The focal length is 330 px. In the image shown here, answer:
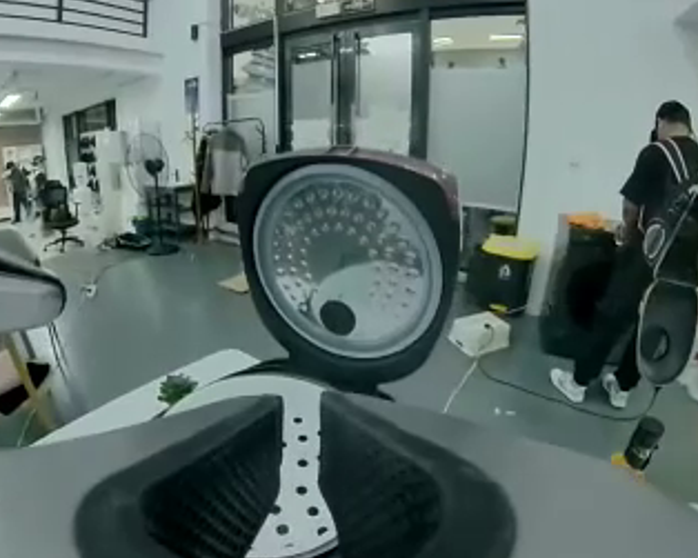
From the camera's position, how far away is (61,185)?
403.6 centimetres

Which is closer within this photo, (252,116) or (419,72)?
(419,72)

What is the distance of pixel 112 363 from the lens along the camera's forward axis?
5.717 feet

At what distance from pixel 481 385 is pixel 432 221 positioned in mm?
1793

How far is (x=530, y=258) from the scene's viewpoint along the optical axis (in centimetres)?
235.2

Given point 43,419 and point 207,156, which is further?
point 207,156

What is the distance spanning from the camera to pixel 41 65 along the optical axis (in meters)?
2.327

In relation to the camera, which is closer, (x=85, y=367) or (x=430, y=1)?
(x=85, y=367)

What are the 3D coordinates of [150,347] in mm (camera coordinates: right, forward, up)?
(-1266, 1952, -483)

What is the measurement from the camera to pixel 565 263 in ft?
6.369

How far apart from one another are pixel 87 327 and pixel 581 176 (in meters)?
3.877

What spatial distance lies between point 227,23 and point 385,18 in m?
2.128

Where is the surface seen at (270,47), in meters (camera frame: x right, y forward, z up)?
(-0.851, 3.185, 2.622)

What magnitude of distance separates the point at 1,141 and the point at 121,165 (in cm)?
344.4

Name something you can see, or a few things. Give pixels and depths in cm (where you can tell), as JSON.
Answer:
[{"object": "tray", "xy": [298, 499]}, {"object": "lid", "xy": [341, 265], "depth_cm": 37.8}]

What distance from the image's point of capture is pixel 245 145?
3.451 metres

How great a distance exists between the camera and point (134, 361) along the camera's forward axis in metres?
1.800

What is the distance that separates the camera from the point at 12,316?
0.368 feet
